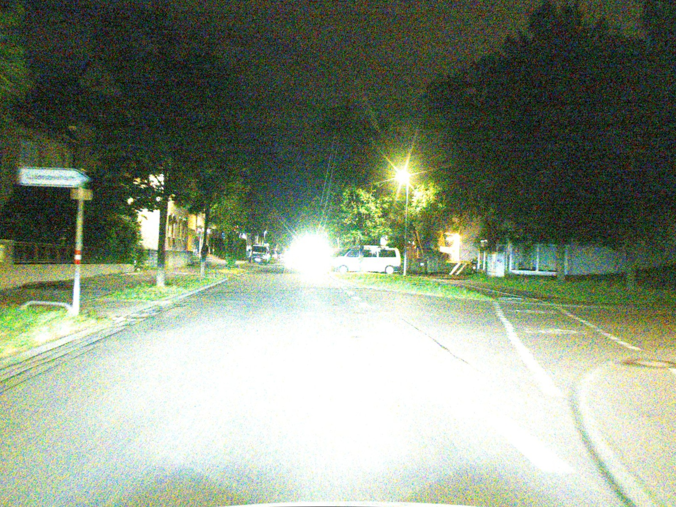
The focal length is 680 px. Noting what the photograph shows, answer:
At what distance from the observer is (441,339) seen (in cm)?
1217

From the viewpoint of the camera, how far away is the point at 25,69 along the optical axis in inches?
346

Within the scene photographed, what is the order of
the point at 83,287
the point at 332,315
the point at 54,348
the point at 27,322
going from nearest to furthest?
the point at 54,348, the point at 27,322, the point at 332,315, the point at 83,287

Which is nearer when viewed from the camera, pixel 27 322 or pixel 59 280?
pixel 27 322

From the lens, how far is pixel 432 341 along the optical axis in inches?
468

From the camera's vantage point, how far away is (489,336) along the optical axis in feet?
42.2

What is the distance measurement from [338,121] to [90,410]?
41.0m

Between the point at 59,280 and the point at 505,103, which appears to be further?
the point at 505,103

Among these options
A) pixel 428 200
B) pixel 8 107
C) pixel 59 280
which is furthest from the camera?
pixel 428 200

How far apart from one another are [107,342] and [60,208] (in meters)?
14.6

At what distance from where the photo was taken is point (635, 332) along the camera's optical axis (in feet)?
45.3

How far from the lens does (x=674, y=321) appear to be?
16.1 meters

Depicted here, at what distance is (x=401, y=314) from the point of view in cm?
1696

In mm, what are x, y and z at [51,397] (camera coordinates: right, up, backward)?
(-2949, -1412, -6967)

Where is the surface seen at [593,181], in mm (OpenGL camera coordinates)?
(10692, 2878, -28806)

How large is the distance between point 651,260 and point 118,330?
44571 mm

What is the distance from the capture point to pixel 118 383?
7683mm

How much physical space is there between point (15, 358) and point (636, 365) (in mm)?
8318

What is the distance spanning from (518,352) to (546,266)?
4012 centimetres

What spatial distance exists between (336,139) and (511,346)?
34.8 meters

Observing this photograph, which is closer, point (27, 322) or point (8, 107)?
point (8, 107)

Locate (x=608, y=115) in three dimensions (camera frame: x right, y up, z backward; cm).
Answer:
(983, 477, -2501)

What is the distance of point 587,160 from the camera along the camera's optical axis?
999 inches
